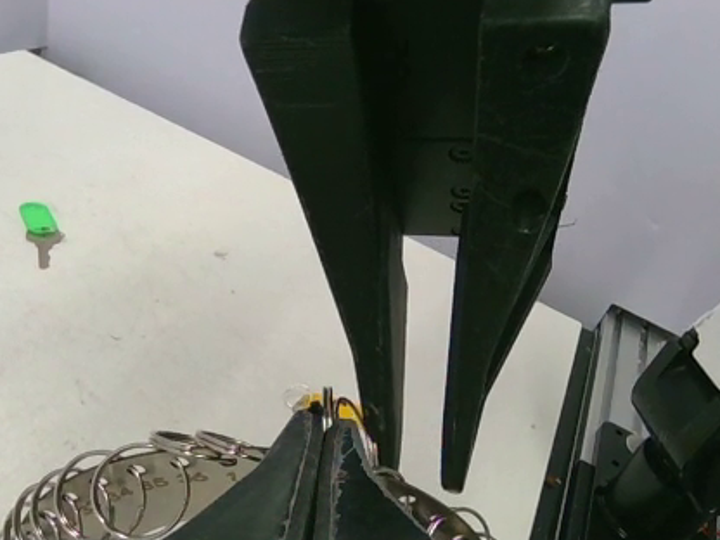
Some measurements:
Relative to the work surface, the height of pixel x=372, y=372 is twenty-two centimetres.
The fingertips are twenty-two centimetres off the work surface.
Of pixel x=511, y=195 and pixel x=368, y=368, pixel x=368, y=368 is lower.
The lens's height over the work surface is thirty-three centimetres.
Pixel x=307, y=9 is thirty centimetres above the work surface.
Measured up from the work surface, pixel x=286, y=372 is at zero centimetres.
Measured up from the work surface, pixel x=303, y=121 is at twenty-eight centimetres.
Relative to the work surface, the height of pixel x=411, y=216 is twenty-four centimetres.
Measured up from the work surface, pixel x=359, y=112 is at twenty-eight centimetres.
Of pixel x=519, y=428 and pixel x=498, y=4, pixel x=498, y=4 is higher.
